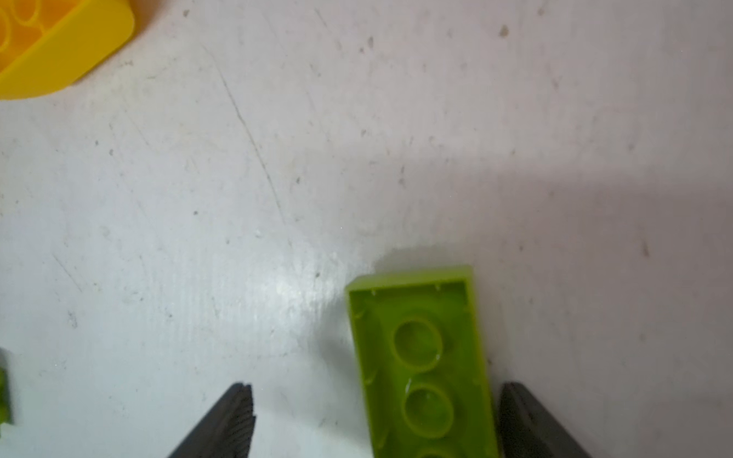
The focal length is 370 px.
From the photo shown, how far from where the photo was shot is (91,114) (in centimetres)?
13.4

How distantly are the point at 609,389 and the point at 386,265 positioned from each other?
61mm

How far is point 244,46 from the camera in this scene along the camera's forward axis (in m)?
0.109

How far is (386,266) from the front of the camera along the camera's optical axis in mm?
106

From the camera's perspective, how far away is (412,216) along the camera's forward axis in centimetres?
10.1

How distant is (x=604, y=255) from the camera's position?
8.7cm

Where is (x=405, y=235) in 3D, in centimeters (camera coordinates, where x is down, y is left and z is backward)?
(0.1, -1.1, -10.3)

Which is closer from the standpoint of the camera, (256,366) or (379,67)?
(379,67)

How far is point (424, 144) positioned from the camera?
97 mm

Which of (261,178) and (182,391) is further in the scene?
(182,391)

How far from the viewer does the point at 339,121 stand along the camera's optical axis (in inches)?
4.06

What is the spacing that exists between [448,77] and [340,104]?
0.100 feet

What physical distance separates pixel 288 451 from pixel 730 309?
0.415ft

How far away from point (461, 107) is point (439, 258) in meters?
0.038

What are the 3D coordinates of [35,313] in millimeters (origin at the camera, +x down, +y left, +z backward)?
(33, 141, -163)

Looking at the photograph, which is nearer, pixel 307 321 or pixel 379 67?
pixel 379 67

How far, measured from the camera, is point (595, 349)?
0.092 meters

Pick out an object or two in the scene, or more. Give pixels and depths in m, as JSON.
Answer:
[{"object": "lime green brick", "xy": [421, 397], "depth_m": 0.096}]
